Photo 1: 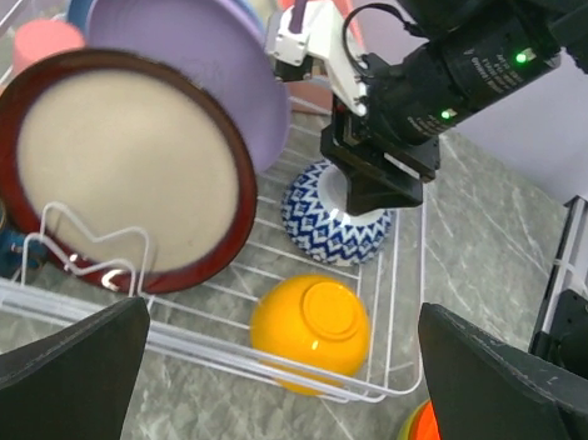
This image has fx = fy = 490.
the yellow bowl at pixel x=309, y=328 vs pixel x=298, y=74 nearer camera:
Pixel x=298, y=74.
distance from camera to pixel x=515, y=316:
57.2 centimetres.
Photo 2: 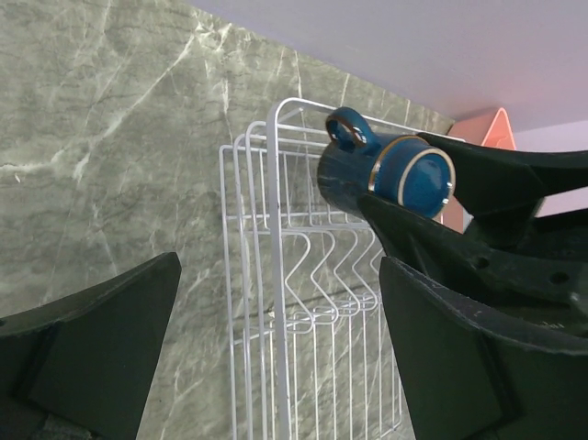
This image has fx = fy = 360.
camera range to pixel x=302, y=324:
40.8 centimetres.
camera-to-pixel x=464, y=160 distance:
24.0 centimetres.
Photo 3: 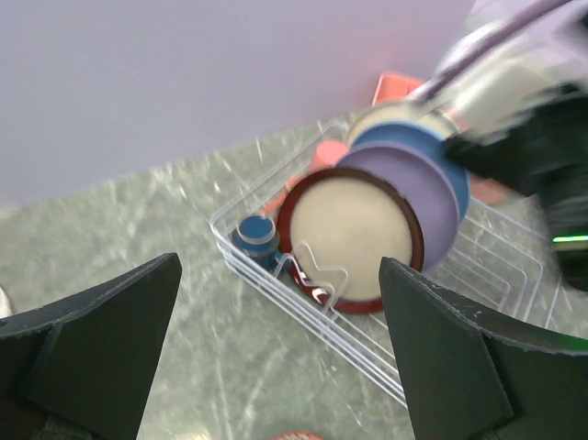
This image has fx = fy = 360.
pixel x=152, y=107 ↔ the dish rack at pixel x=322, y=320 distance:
42.1 centimetres.
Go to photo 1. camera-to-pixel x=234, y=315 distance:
46.5 centimetres.
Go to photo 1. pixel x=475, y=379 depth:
10.0 centimetres.
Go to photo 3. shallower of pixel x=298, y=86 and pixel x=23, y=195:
Pixel x=23, y=195.
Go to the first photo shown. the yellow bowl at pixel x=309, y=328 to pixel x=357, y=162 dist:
13.9 centimetres.
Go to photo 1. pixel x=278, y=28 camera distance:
31.7 centimetres.
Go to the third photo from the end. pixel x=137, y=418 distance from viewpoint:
39.0 centimetres.
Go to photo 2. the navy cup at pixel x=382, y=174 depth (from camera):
22.4 centimetres.
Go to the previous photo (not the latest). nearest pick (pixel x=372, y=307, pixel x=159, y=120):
Pixel x=159, y=120.
